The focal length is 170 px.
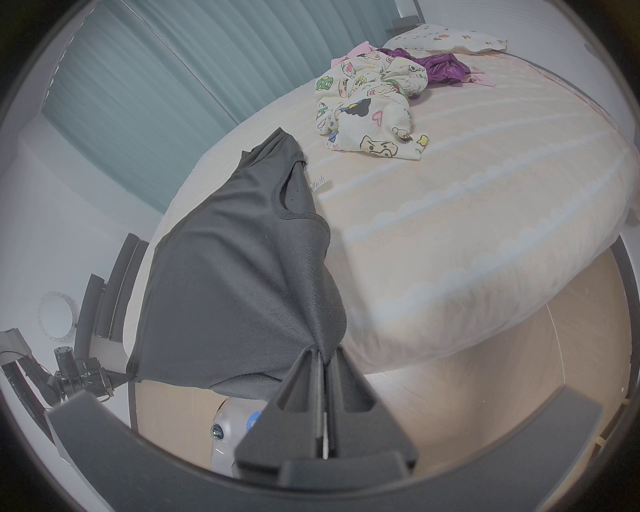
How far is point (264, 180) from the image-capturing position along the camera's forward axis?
0.845 ft

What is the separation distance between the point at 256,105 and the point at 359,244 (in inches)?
67.96

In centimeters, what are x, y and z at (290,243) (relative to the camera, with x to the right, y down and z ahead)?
(-2.8, -1.2, 16.3)

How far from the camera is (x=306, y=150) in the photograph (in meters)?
0.290

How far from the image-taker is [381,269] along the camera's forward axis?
140 mm

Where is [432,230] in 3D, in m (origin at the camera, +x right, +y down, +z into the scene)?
(0.098, -0.023, 0.133)

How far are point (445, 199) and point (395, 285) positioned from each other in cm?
9.8

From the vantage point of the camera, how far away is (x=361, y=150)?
0.692 feet

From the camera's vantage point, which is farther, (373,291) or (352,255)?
(352,255)

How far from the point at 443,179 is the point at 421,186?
2.7 centimetres

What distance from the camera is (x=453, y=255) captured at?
11.7cm

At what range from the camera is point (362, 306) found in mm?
135

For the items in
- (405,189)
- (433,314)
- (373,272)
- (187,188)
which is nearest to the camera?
(433,314)

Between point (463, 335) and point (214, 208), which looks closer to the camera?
point (463, 335)

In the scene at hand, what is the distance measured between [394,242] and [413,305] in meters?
0.056

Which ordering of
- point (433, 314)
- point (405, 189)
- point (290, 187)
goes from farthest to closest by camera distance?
1. point (290, 187)
2. point (405, 189)
3. point (433, 314)

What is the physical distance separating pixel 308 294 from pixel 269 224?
0.363ft

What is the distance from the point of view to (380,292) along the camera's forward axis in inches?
5.21

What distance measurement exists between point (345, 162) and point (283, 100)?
0.928m

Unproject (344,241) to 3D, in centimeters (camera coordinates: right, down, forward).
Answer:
(2.4, -1.5, 16.8)

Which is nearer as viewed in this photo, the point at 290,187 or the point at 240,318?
the point at 240,318

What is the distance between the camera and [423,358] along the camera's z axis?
132 mm

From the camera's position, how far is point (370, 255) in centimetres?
14.9
